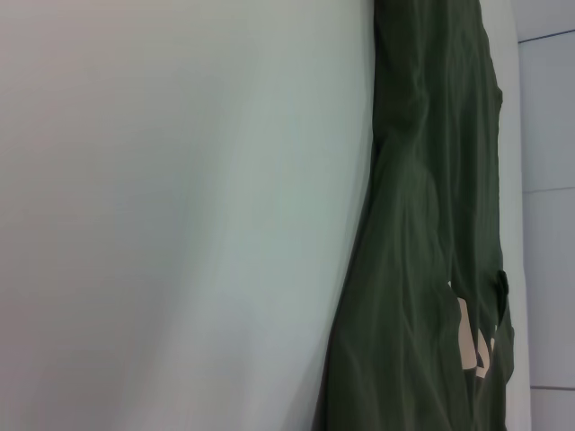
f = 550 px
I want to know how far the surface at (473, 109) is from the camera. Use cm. It's about 55.9cm away.
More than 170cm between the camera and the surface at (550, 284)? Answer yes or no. no
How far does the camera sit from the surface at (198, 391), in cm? Close to 15.3cm.
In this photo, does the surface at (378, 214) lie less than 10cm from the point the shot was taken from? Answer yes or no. no
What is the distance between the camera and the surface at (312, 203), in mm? Around 227mm.
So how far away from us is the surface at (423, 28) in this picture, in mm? Approximately 421mm.
